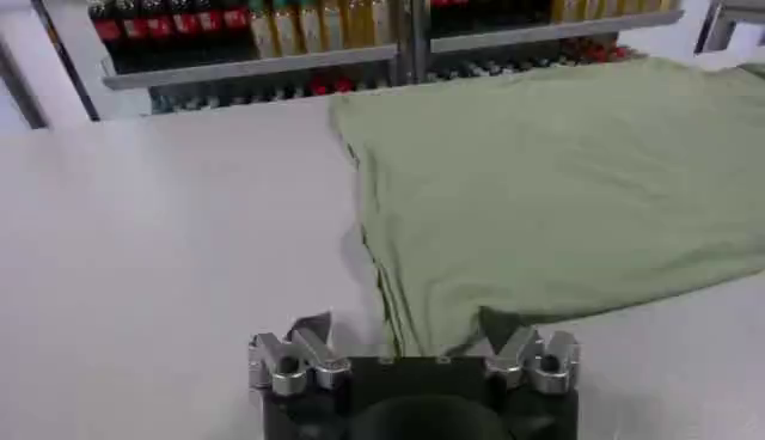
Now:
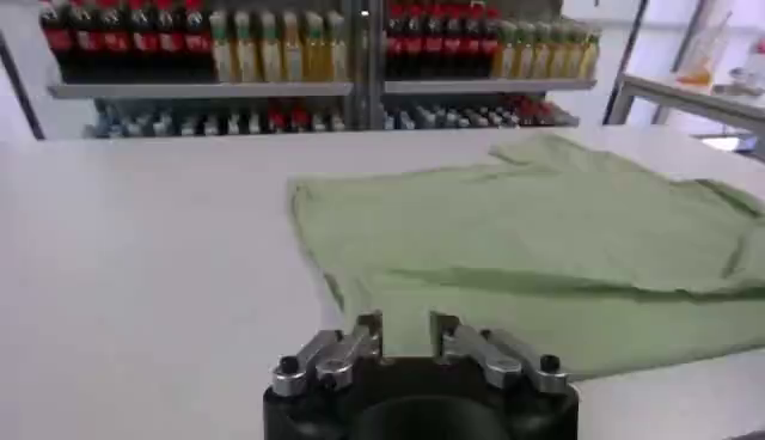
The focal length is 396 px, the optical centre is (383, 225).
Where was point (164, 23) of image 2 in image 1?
[201, 2]
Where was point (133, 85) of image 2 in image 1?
[178, 69]
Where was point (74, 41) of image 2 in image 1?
[121, 30]
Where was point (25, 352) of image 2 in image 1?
[27, 342]
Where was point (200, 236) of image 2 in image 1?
[222, 208]
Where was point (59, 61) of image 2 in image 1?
[110, 53]
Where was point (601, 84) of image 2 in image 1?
[690, 16]
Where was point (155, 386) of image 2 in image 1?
[155, 384]
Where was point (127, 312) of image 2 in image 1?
[136, 296]
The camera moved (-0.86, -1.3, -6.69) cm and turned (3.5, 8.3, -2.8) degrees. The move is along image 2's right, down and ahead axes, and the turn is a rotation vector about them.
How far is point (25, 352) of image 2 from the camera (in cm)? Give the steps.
In image 1: (27, 342)
Lens distortion: small
Corrected for the turn = (27, 342) rotated by (-3.5, -8.3, 2.8) degrees = (-111, 368)
Shift in x = -111 - 25 = -136 px
Pixels from centre = -111 - 383 = -494 px
Depth = (focal length · move right - pixels from centre · move ahead) / shift = (396 · (-0.86) - (-494) · (-6.69)) / (-136) = (-340.56 - 3304.86) / (-136) = -3645.42 / (-136) = 26.8 cm
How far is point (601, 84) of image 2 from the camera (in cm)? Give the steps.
In image 1: (690, 16)
Lens distortion: small
Corrected for the turn = (690, 16) rotated by (-3.5, -8.3, 2.8) degrees = (608, 75)
Shift in y = 75 - 84 = -9 px, too small to triangulate
Estimated depth ≈ 225.3 cm
